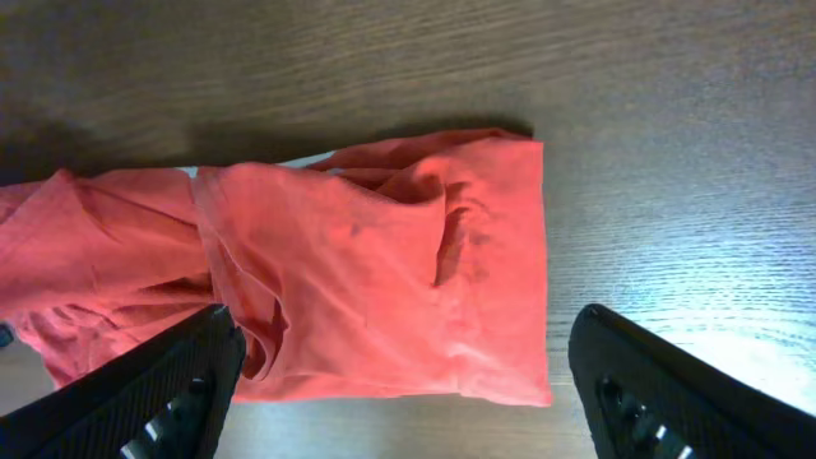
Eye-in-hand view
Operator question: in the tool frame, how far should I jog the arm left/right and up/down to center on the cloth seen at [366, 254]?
left: 21 mm, then down: 34 mm
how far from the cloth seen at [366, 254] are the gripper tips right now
131 mm
